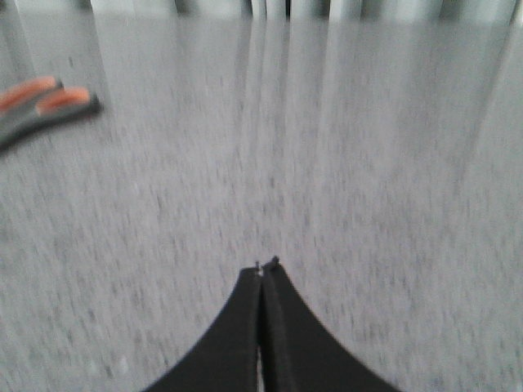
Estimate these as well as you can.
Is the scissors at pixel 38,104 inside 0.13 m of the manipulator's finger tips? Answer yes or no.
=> No
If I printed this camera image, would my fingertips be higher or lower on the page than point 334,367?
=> Higher
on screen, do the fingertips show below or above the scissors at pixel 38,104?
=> Below
